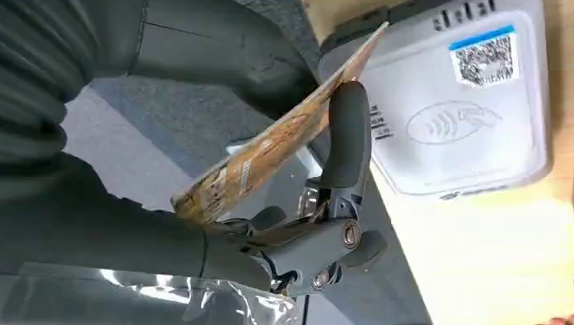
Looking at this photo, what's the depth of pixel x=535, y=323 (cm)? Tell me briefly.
Along the camera's viewing axis, pixel x=535, y=323 is 45.7 centimetres out.
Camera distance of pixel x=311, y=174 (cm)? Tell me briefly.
The depth of pixel x=311, y=174 is 150.2 centimetres.
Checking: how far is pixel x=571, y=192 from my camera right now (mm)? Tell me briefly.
Pixel x=571, y=192 is at a depth of 233 millimetres.
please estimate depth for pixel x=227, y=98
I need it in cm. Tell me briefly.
The distance from the camera to pixel x=227, y=98 is 126.8 centimetres.
